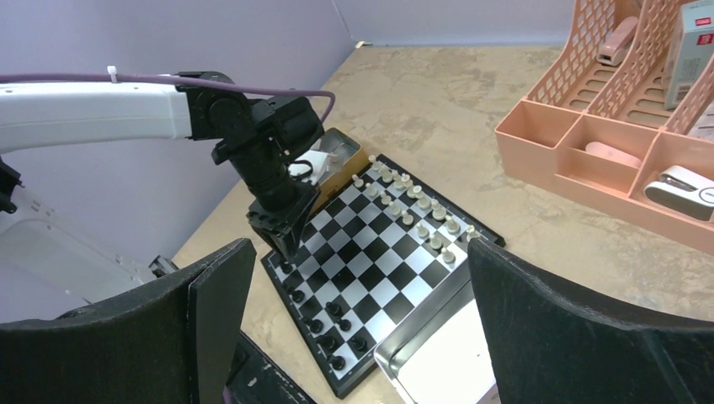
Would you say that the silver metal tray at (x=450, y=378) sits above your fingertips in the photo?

No.

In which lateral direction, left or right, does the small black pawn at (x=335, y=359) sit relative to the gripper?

Left.

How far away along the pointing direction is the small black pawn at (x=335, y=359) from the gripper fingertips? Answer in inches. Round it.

2 inches.

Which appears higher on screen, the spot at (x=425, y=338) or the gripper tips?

The gripper tips.

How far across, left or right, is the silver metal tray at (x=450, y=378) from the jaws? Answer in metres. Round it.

Right 0.10 metres.

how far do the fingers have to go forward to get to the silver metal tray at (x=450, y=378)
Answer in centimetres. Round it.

2 centimetres.

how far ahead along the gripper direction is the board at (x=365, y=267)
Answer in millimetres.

180 millimetres.

